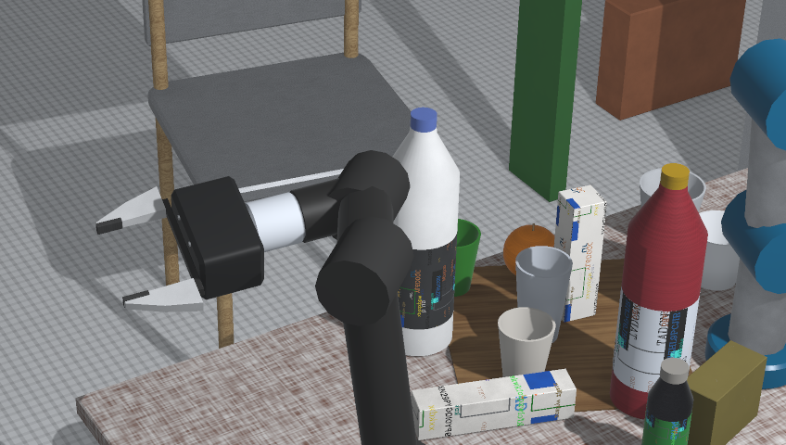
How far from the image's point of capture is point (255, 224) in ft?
5.378

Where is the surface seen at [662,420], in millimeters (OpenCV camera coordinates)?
(291, 214, 1893)

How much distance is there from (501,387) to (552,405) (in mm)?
63

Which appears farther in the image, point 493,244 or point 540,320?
point 493,244

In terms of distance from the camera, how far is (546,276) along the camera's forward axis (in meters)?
2.070

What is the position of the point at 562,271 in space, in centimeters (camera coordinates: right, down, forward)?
(20.5, 5.9, 212.2)

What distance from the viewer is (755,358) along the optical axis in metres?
1.985

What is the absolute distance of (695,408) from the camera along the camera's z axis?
1.943 metres

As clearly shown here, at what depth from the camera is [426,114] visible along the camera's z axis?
1.979 metres

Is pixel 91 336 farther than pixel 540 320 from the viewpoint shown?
Yes

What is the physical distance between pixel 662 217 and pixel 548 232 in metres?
0.353

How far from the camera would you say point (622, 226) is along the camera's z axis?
236.7 cm

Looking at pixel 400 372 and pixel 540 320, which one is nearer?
pixel 400 372

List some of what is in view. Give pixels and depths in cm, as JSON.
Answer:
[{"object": "cup", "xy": [525, 340], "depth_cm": 201.4}, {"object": "box", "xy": [725, 394], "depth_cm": 193.0}]

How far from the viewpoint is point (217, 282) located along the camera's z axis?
63.86 inches

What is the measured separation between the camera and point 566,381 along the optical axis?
6.587ft

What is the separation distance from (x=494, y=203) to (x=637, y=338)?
1857 millimetres

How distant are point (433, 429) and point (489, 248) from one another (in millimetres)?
1705
